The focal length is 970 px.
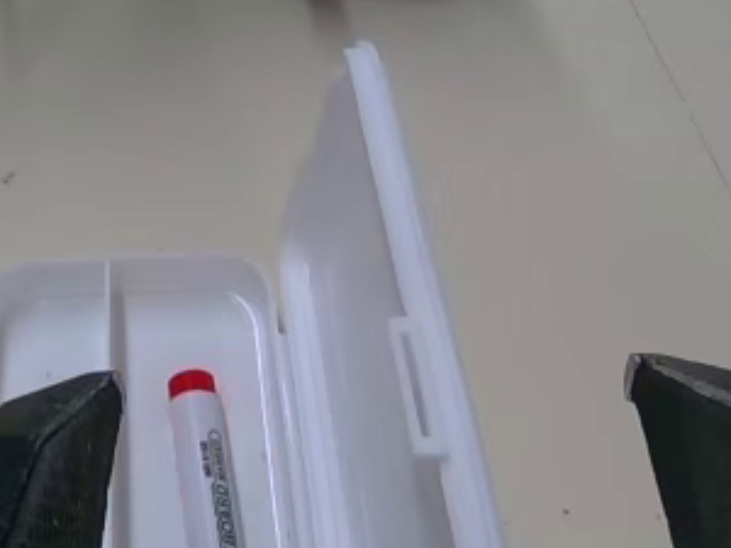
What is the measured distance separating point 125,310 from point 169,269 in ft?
0.064

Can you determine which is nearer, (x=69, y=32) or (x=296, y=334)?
(x=296, y=334)

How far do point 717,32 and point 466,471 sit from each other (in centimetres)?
32.3

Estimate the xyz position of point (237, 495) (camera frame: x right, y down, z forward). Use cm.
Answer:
(-3.4, 6.0, 25.5)

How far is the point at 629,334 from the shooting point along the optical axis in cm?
31.4

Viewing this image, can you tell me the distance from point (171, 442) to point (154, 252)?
2.69 inches

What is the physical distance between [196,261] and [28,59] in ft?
0.375

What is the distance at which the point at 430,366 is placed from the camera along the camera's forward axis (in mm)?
160

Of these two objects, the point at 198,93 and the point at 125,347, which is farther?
the point at 198,93

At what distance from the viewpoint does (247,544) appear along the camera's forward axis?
24.7 cm

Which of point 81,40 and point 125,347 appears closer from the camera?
point 125,347

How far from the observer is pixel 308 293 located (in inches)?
11.28

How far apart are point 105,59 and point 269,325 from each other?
13.1 cm

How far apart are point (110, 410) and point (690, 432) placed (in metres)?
0.058

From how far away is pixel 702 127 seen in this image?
378 millimetres

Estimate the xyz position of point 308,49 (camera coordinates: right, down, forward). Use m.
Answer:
(-0.022, -0.085, 0.367)

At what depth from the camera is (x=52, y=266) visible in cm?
28.9

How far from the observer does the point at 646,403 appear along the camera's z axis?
0.104 meters

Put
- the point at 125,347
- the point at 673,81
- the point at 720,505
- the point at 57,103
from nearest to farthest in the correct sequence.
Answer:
the point at 720,505, the point at 125,347, the point at 57,103, the point at 673,81

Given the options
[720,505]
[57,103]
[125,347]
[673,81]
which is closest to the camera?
[720,505]

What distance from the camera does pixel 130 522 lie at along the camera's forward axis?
24.7cm

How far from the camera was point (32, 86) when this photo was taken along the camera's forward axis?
339 millimetres

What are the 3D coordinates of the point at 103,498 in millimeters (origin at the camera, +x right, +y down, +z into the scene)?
(-27, 23, 97)
